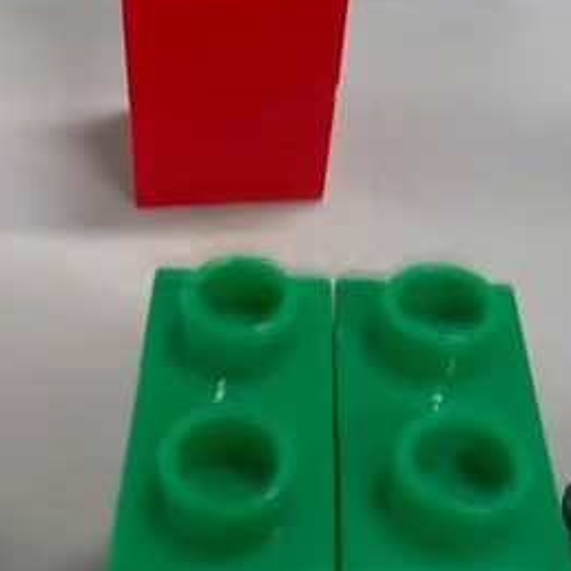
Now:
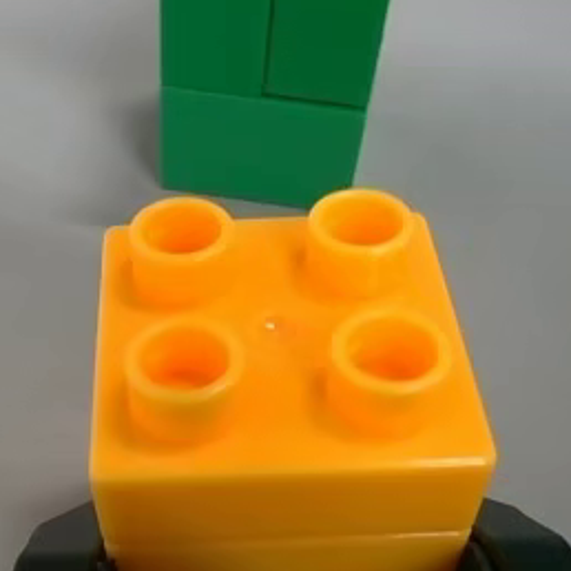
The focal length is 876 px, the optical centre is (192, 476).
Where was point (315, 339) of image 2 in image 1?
moved
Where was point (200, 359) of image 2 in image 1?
moved
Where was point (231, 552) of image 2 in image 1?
moved
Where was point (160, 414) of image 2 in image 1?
moved
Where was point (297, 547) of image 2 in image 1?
moved
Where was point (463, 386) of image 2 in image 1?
moved
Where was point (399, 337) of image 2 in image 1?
moved
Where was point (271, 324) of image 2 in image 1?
moved
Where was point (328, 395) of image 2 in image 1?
moved
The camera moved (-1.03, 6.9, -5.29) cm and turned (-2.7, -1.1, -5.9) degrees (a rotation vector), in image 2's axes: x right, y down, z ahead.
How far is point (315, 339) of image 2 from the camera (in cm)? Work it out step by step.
In image 1: it moved, so can't triangulate
Depth ≈ 7.9 cm
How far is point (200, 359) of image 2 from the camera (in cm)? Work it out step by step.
In image 1: it moved, so can't triangulate
Depth ≈ 7.6 cm
